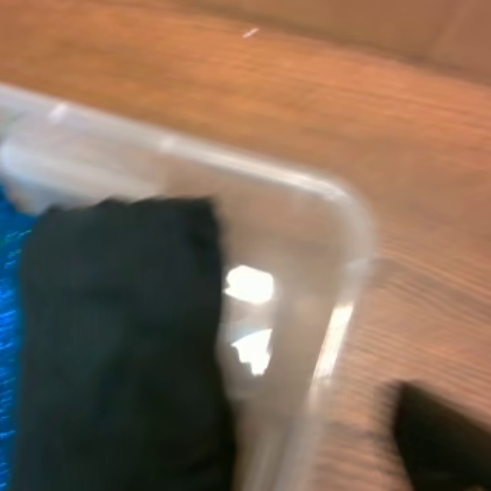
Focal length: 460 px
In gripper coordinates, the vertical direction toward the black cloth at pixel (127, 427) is down.
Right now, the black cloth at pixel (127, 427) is 0.12 metres from the gripper tips.
